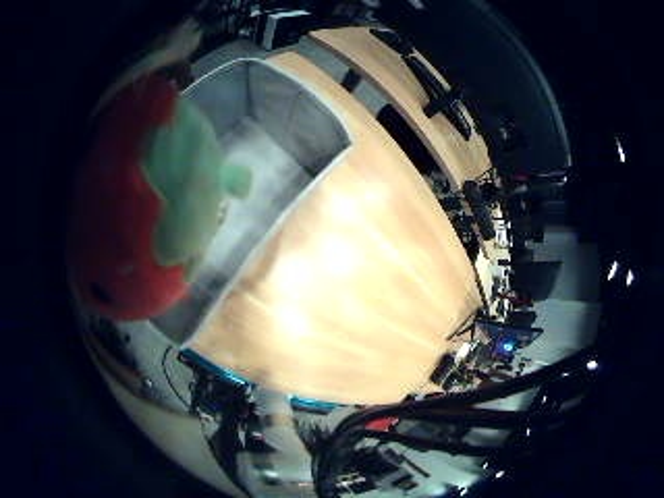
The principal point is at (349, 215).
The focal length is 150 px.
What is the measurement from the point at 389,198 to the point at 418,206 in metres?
0.12

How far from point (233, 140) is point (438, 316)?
0.83 m

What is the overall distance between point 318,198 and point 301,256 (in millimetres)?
126

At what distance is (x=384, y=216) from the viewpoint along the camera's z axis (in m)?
0.40

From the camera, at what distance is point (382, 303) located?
15.31 inches

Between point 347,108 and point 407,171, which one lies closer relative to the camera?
point 347,108

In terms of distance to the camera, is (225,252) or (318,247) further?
(318,247)

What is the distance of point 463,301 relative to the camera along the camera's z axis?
1.953ft

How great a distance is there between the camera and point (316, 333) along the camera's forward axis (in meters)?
0.31

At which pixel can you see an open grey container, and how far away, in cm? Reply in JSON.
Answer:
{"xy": [281, 104], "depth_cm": 18.8}

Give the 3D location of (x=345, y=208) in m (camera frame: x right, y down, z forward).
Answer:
(-0.001, -0.042, 0.353)

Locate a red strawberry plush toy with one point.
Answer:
[129, 208]

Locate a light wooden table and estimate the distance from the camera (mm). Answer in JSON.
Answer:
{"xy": [364, 270], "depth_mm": 368}

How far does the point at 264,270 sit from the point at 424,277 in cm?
45.7

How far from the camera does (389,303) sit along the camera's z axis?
39.7 cm

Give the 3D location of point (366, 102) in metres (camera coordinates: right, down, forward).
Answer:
(0.211, -1.290, 1.332)

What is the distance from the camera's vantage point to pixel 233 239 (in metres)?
0.23

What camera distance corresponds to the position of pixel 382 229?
0.39m

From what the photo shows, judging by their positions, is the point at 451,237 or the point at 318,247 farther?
the point at 451,237

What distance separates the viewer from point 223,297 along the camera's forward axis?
4.62 inches
